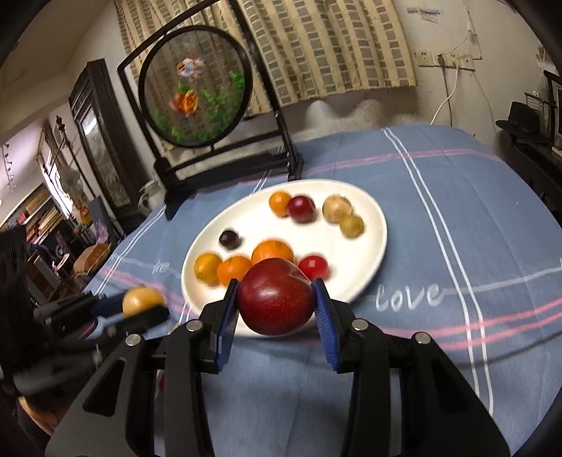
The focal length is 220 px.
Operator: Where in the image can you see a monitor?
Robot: I don't see the monitor anywhere in the frame.
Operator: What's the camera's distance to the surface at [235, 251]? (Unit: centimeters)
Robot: ~29.9 cm.
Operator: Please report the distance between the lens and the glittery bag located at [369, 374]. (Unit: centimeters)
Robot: I don't see a glittery bag.
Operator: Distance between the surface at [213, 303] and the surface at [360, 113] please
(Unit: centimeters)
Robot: ~104.9 cm.
